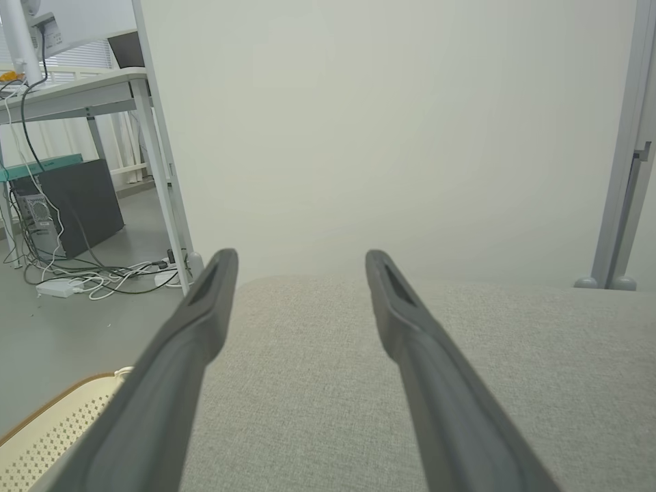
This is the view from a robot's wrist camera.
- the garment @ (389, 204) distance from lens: garment not found
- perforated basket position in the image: (46, 436)
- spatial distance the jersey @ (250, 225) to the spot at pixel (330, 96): not found
